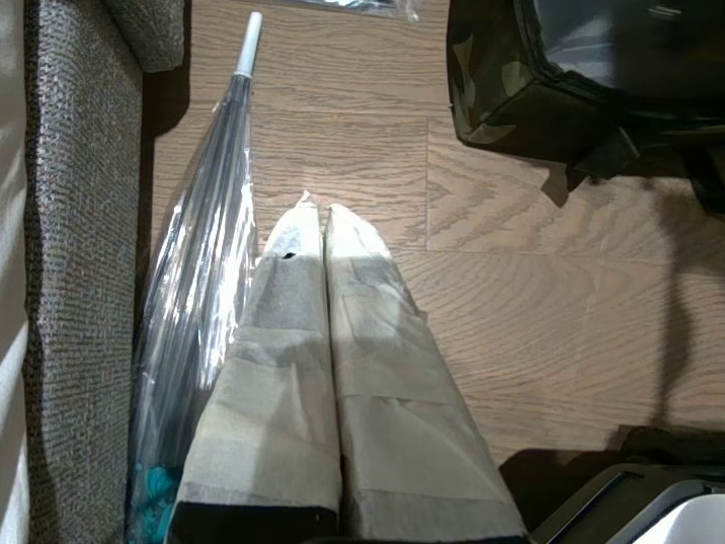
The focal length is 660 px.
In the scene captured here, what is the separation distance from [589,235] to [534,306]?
0.088 m

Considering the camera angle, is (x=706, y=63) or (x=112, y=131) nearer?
(x=112, y=131)

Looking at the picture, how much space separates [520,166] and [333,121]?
0.614 ft

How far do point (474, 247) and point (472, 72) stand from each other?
163mm

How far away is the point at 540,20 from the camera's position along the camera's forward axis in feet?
1.620

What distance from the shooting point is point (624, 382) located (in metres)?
0.663

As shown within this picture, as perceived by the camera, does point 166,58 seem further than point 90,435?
Yes

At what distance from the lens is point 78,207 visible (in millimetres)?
335

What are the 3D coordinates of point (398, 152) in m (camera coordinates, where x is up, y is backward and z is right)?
(0.116, -0.655, 0.033)

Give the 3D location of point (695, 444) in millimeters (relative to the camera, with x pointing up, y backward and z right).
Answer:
(-159, -665, 304)

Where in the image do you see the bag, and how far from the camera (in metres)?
(499, 59), 0.552 metres

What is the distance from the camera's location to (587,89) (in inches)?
19.94

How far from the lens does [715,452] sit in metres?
0.677

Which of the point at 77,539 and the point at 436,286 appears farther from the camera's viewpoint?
the point at 436,286

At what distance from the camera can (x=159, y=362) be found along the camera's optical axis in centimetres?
55.2

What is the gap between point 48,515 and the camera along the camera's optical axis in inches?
11.68

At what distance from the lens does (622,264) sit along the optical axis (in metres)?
0.673

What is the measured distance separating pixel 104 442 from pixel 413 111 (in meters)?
0.426
